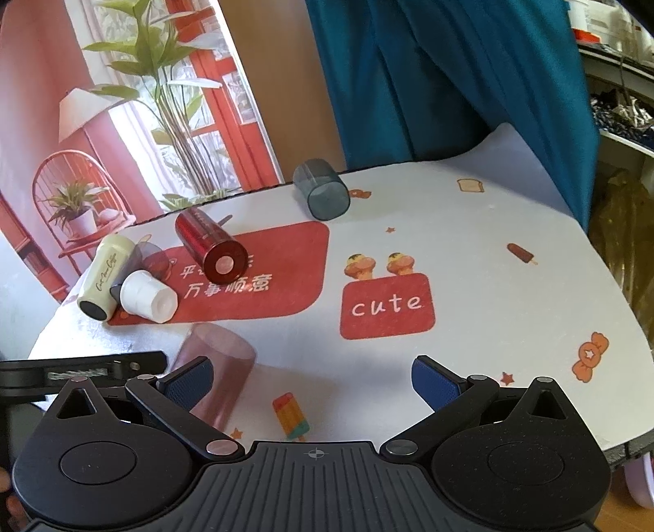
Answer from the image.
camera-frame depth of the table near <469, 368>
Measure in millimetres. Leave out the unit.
225

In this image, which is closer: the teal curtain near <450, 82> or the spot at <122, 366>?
spot at <122, 366>

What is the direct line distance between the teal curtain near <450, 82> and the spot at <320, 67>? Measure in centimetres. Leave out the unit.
22.8

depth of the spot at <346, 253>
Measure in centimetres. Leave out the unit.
37.2

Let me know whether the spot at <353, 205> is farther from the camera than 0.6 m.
No

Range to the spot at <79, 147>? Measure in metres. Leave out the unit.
0.636

